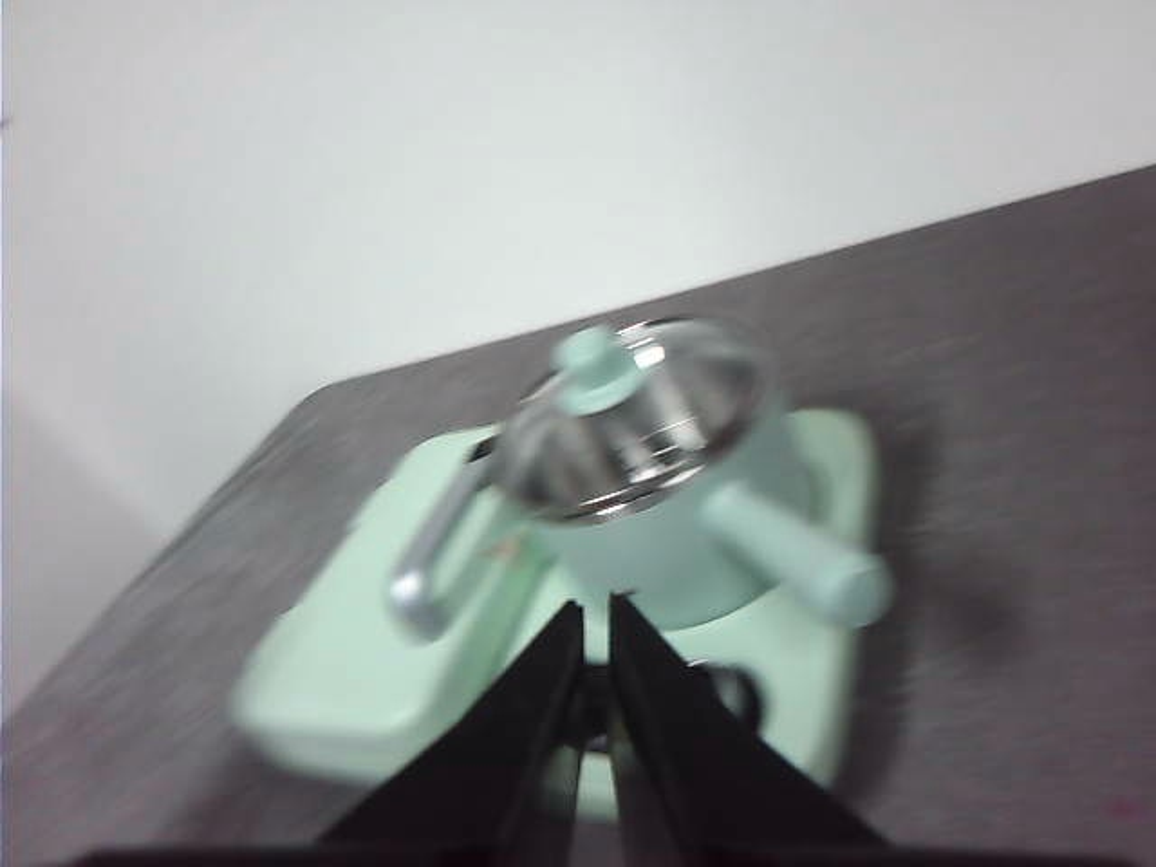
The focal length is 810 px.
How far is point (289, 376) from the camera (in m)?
1.141
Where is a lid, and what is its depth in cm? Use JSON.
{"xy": [643, 401], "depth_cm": 42.5}
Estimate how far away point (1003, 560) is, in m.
0.420
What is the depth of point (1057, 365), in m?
0.510
